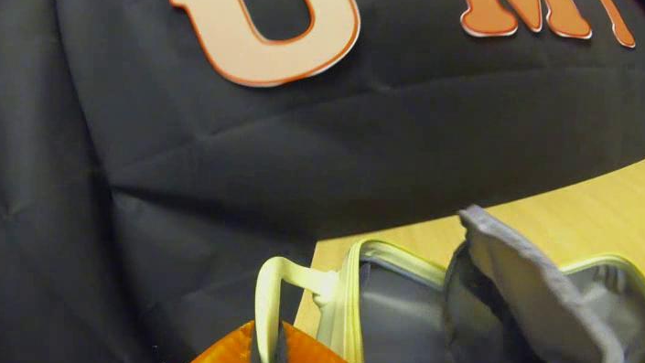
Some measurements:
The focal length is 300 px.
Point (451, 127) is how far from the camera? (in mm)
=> 498 millimetres
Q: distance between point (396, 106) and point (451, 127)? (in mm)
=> 113 millimetres
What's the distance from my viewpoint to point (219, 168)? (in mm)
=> 560 millimetres
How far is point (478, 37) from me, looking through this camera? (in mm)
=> 405 millimetres
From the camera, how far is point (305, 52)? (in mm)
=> 452 millimetres
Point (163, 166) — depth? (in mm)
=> 539 millimetres
